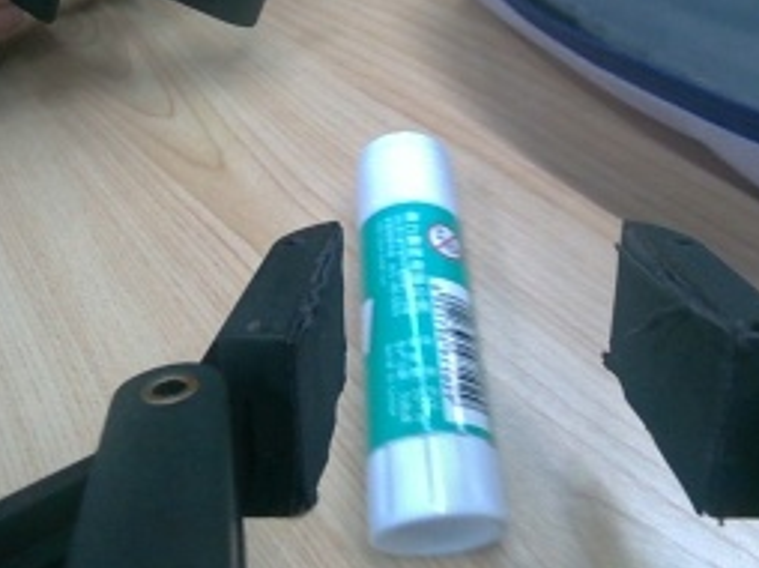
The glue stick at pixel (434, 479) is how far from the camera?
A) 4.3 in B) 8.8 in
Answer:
A
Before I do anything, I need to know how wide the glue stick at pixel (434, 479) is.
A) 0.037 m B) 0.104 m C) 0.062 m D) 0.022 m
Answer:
D
